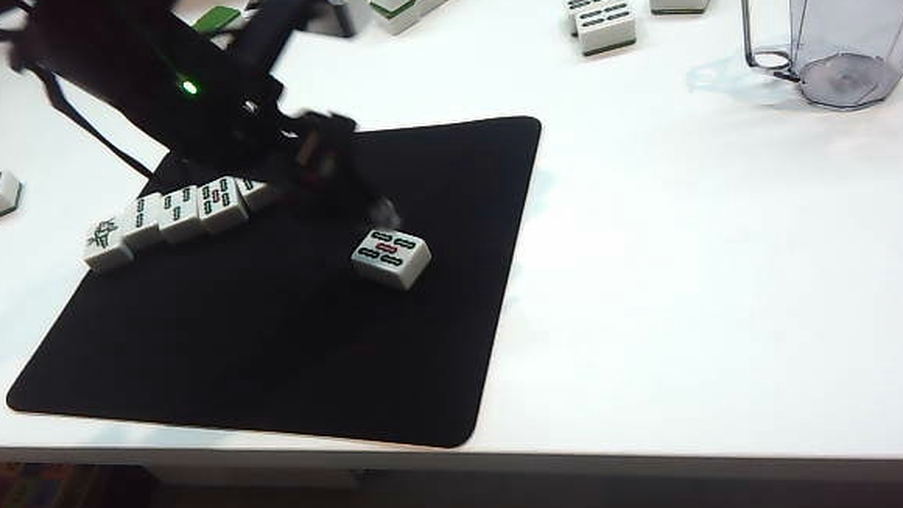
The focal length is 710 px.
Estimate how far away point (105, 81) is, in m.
0.339
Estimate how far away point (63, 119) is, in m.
0.800
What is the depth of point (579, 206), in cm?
48.4
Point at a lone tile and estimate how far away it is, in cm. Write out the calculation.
Location: (391, 257)
Endpoints: (358, 244), (423, 269)
Size in the image = sqrt((423 - 358)^2 + (269 - 244)^2) = 70 px
Physical size ≈ 5.0 cm
Depth = focal length * physical size / size in the image = 710 * 5.0 / 70 = 50.7 cm
